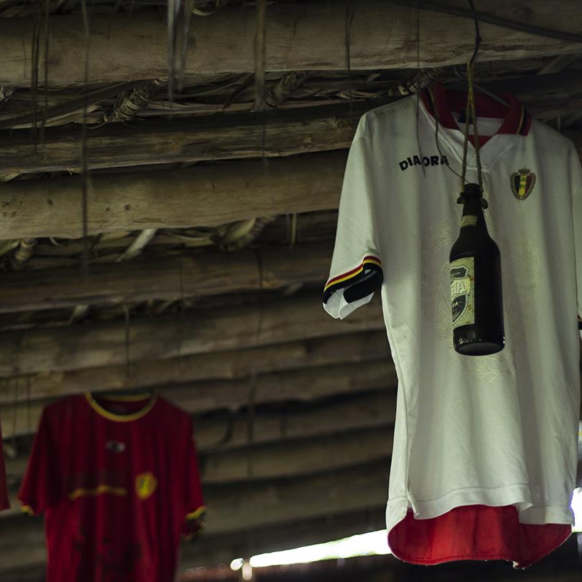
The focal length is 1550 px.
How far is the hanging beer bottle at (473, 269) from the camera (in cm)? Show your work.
Endpoints: (470, 183), (480, 355)
Real size ≈ 33.6 cm
Apparent size = √((480 - 470)² + (355 - 183)²) = 172 px
Distance = focal length · real size / apparent size = 1550 · 33.6 / 172 = 302.8 cm
